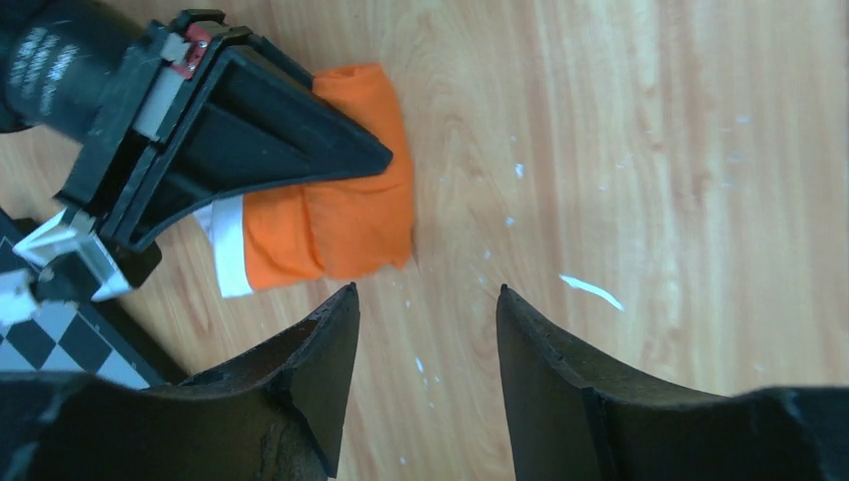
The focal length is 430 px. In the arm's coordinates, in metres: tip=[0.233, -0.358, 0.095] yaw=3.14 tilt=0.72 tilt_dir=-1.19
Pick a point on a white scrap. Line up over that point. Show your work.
White scrap: pixel (576, 283)
Where the gripper would land: (479, 243)
Error right in the picture: about 0.050 m
Error up in the picture: about -0.018 m
Picture right, in the arm's axes = (cos(yaw), sin(yaw)) = (cos(3.14), sin(3.14)) = (-1.000, 0.002)
Picture up, in the arm's axes = (-sin(yaw), cos(yaw)) = (-0.002, -1.000)
Move = error right * picture right + error up * picture up = 0.050 * (-1.000, 0.002) + (-0.018) * (-0.002, -1.000) = (-0.050, 0.018) m
Goal = tip + move = (0.233, -0.358) + (-0.050, 0.018) = (0.183, -0.340) m
Length of the move = sqrt((-0.050)^2 + 0.018^2) = 0.053 m
Lined up already (within 0.02 m)? 0.053 >= 0.02, so no
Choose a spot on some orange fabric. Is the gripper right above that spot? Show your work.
Orange fabric: pixel (328, 229)
Where the gripper would land: (479, 243)
Error right in the picture: about -0.069 m
Error up in the picture: about 0.008 m
Picture right, in the arm's axes = (cos(yaw), sin(yaw)) = (cos(3.14), sin(3.14)) = (-1.000, 0.002)
Picture up, in the arm's axes = (-sin(yaw), cos(yaw)) = (-0.002, -1.000)
Move = error right * picture right + error up * picture up = -0.069 * (-1.000, 0.002) + 0.008 * (-0.002, -1.000) = (0.069, -0.008) m
Goal = tip + move = (0.233, -0.358) + (0.069, -0.008) = (0.302, -0.366) m
Length of the move = sqrt(0.069^2 + (-0.008)^2) = 0.069 m
Lined up (within 0.02 m)? 0.069 >= 0.02, so no
